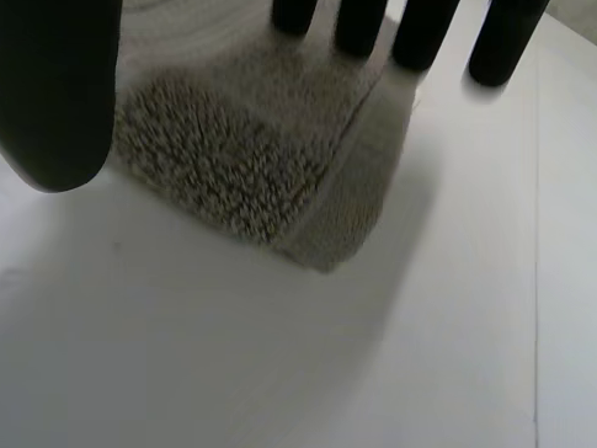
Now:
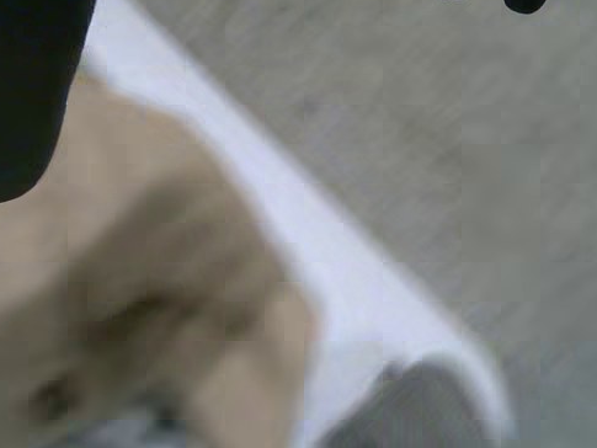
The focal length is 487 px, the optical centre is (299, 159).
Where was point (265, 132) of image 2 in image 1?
out of view
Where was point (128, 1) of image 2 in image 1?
out of view
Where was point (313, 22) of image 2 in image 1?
out of view
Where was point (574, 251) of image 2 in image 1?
out of view
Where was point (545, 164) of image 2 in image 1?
out of view
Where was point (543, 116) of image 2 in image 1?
out of view
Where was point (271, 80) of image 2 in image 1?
out of view
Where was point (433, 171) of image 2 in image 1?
out of view
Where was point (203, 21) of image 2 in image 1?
out of view
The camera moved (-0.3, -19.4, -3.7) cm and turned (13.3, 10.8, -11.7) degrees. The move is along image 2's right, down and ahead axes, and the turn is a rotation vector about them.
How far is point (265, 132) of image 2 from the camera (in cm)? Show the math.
Same point in image 1: out of view, so can't triangulate
Depth by eye ≈ 68.9 cm
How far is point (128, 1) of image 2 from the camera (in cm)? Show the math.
Same point in image 1: out of view, so can't triangulate
Depth by eye ≈ 69.6 cm
